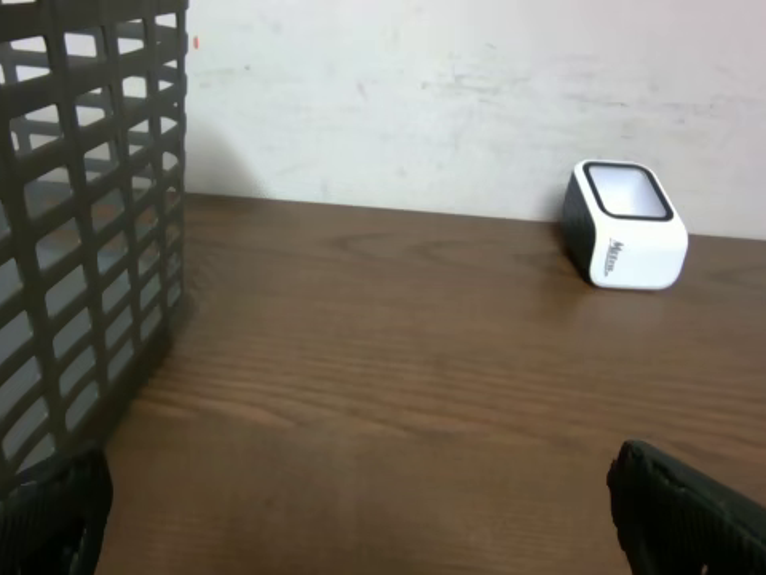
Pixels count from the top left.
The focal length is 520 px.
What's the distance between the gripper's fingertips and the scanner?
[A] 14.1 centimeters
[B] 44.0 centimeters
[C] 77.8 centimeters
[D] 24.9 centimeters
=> [B]
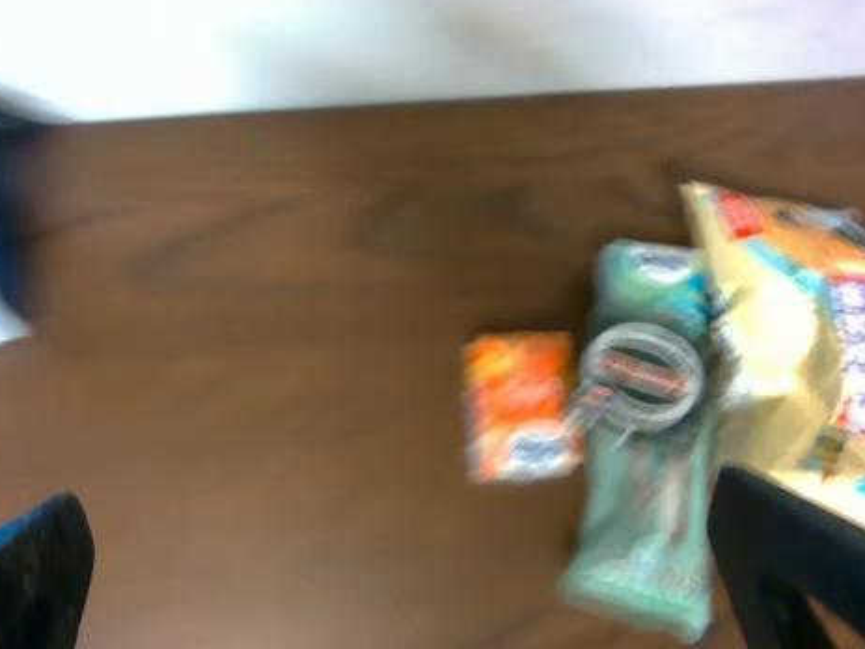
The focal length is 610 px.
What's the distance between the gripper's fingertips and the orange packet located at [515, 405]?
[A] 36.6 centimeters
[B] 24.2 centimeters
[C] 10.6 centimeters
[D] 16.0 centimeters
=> [B]
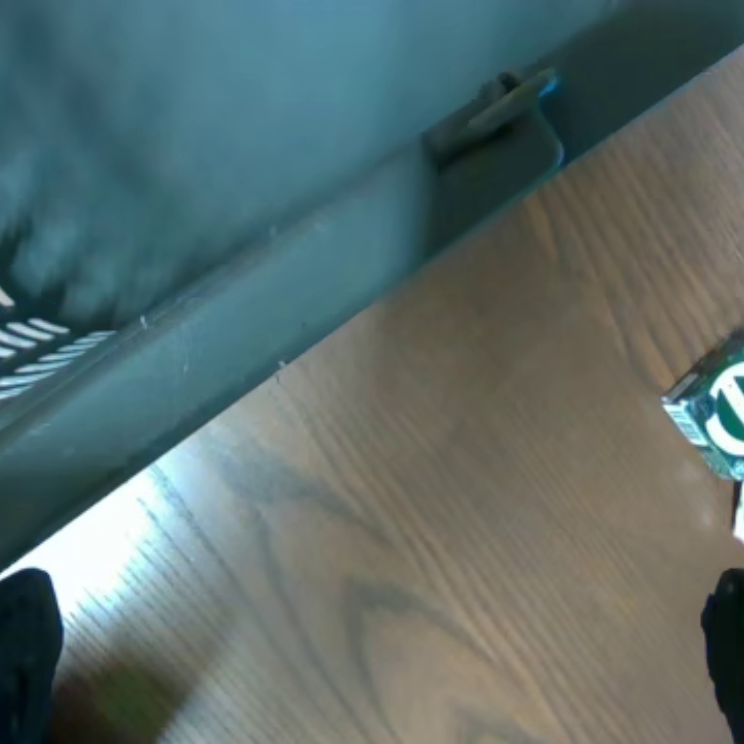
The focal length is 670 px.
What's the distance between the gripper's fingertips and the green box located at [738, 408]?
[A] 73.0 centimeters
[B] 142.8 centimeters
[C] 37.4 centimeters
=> [C]
